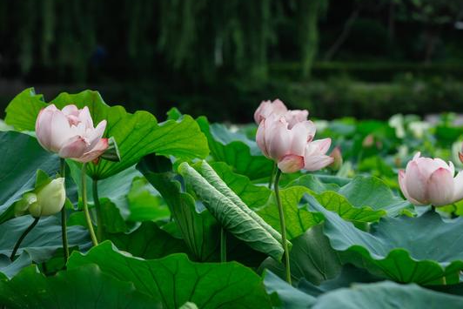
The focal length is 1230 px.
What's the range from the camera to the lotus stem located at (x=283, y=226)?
~2.61 m
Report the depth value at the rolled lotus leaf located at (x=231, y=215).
~2.65 m
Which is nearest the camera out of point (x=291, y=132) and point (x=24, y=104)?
Point (x=291, y=132)
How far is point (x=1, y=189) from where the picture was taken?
~3.10 m
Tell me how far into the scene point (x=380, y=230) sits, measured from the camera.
~2.71 m
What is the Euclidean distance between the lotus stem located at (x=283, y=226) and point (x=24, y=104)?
~1.04 m
